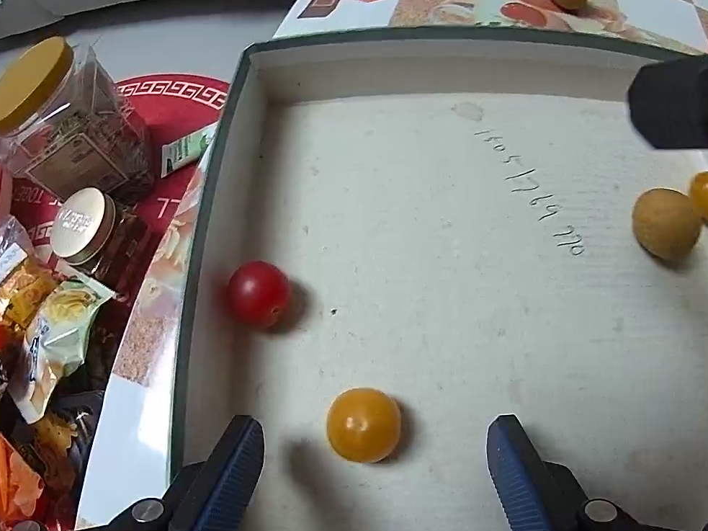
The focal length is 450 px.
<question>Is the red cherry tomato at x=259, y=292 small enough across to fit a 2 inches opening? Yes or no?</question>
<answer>yes</answer>
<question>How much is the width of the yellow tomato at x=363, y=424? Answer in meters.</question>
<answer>about 0.022 meters</answer>
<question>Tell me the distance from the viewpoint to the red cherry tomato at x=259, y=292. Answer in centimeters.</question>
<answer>about 13.5 centimeters</answer>
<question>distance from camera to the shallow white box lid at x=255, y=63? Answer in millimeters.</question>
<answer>about 162 millimeters</answer>
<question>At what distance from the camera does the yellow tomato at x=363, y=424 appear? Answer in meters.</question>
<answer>about 0.118 meters</answer>
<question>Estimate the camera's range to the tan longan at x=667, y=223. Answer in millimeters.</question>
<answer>about 128 millimeters</answer>
